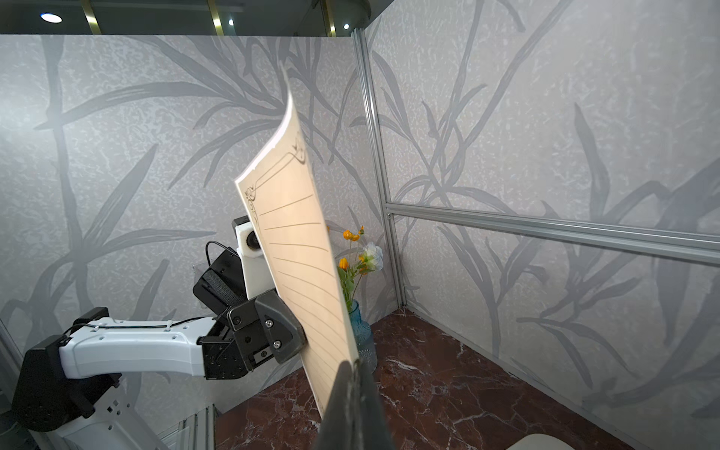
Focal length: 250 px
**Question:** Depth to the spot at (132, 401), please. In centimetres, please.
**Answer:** 66.7 cm

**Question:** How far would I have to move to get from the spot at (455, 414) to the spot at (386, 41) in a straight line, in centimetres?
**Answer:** 94.7 cm

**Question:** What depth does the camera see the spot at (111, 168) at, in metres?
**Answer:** 0.592 m

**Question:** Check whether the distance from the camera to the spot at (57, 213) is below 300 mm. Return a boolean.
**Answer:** False

